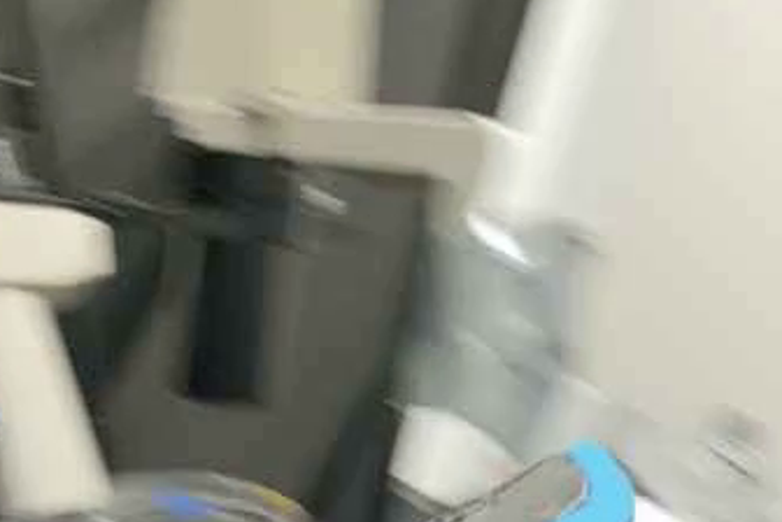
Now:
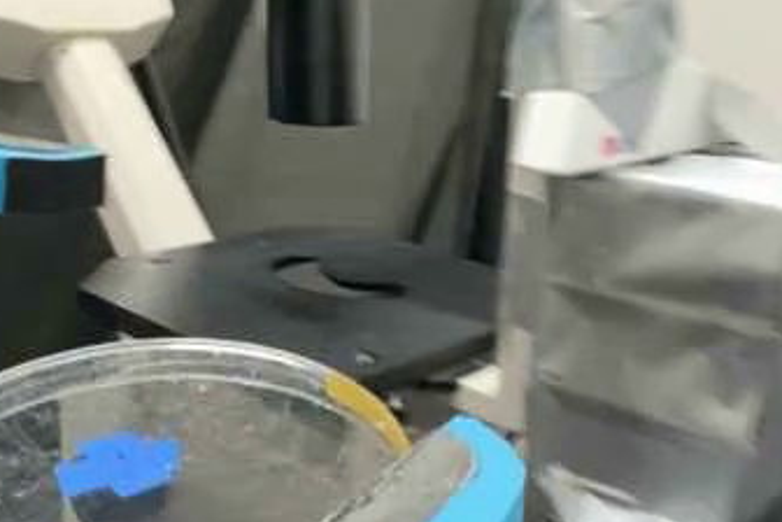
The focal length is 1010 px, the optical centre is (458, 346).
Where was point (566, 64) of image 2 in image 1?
[457, 387]
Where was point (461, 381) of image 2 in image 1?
out of view
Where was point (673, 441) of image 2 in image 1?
out of view
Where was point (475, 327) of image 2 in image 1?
out of view
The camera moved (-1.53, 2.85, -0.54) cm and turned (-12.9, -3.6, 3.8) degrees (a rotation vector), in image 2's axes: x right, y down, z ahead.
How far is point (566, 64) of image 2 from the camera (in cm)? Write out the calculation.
Match in image 1: (457, 387)
Lens distortion: small
Corrected for the turn = (457, 387) rotated by (12.9, 3.6, -3.8) degrees = (516, 155)
Parallax in y = 155 − 64 = 91 px
Pixels from centre = 155 − 346 = -191 px
Depth = (focal length × move down − pixels from centre × move ahead) ÷ parallax = (1010 × 2.85 − (-191) × (-0.54)) ÷ 91 = (2878.5 − 103.14) ÷ 91 = 2775.36 ÷ 91 = 30.5 cm
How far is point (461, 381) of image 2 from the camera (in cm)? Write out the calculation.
Match in image 1: out of view, so can't triangulate
Depth by eye ≈ 40.8 cm
